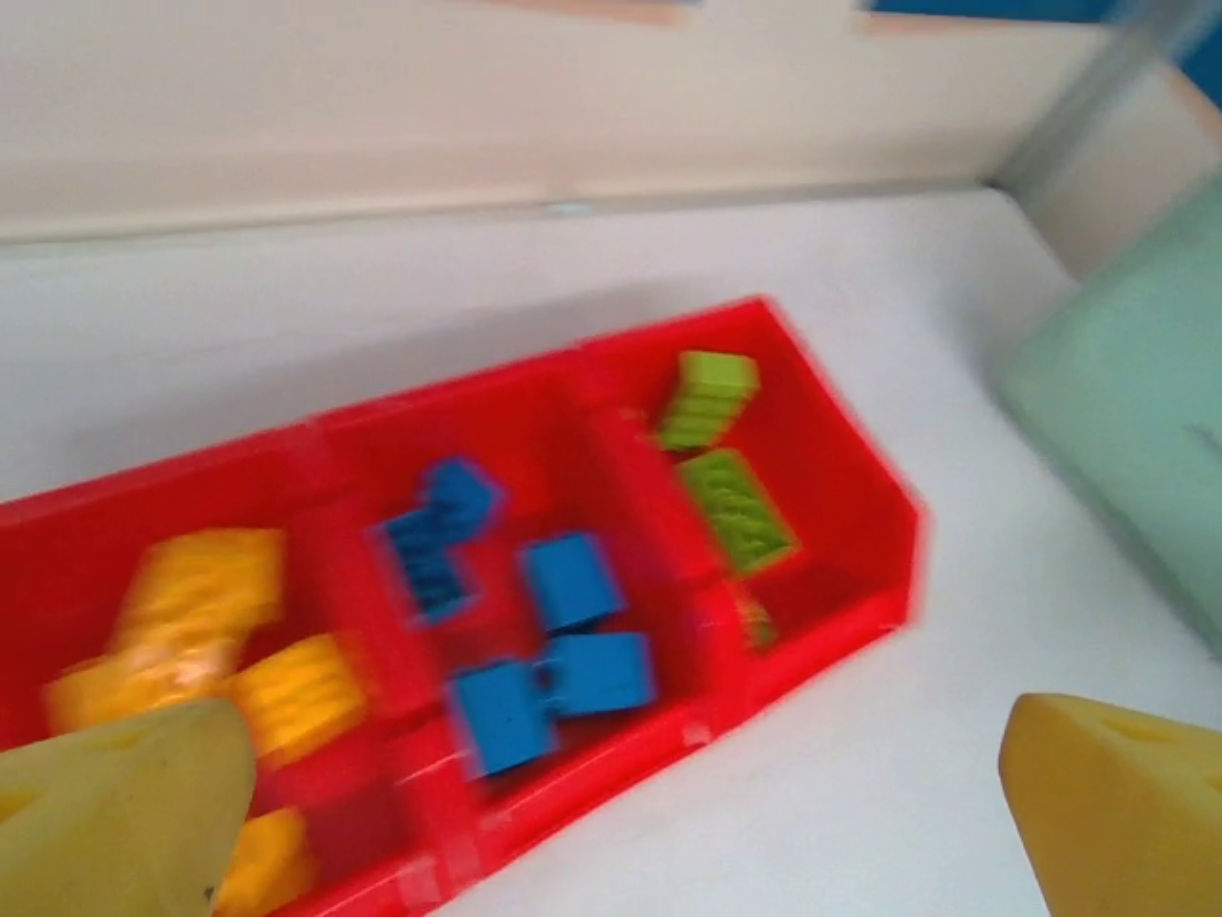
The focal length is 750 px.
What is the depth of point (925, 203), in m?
0.621
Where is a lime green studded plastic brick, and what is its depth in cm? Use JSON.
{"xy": [753, 533], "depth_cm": 38.7}
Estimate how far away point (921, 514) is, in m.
0.352
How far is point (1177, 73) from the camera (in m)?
0.578
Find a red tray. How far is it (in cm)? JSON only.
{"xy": [363, 784], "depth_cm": 30.0}
